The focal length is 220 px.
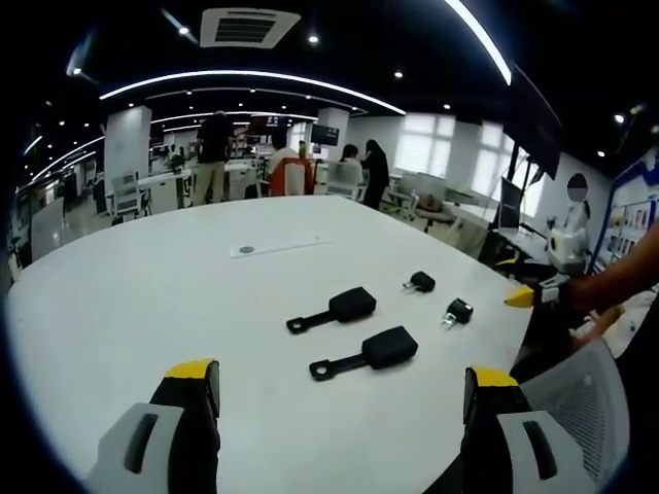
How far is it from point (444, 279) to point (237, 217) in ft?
2.427

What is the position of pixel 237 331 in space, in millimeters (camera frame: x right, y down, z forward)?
(-159, 102, 305)

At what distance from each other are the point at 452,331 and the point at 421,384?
0.149m

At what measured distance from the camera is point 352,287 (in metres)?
0.459

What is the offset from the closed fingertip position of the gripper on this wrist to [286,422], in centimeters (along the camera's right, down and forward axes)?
(-6.3, 11.9, 8.2)

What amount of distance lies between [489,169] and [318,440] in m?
4.909

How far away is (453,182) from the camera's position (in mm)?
4056

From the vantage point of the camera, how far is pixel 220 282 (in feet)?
1.327

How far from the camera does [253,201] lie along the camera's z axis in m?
0.995

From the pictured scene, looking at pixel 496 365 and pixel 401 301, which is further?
pixel 401 301

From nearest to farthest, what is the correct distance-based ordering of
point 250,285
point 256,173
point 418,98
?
1. point 250,285
2. point 256,173
3. point 418,98

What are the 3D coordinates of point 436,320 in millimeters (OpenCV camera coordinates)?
(191, 107, 393)

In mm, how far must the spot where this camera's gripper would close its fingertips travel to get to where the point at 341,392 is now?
165

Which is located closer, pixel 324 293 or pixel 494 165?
pixel 324 293

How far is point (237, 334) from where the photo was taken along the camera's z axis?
11.82 inches

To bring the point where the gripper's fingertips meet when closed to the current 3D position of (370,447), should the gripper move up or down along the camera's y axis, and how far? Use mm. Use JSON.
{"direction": "down", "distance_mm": 143}

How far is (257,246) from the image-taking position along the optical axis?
568mm

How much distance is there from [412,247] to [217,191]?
2.655 metres

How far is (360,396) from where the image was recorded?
0.242 m

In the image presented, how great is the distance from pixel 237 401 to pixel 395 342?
9.03 inches

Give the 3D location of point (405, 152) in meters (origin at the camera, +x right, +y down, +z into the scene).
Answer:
(1.661, -2.854, 4.789)

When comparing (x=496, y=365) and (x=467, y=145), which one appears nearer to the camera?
(x=496, y=365)

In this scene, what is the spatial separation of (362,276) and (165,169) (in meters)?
4.226

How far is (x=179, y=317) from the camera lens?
29.8 centimetres

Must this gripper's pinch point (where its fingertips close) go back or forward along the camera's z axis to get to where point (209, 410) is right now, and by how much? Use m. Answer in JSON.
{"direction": "back", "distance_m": 0.055}

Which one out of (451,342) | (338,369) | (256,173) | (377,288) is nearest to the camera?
(338,369)

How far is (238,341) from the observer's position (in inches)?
11.42
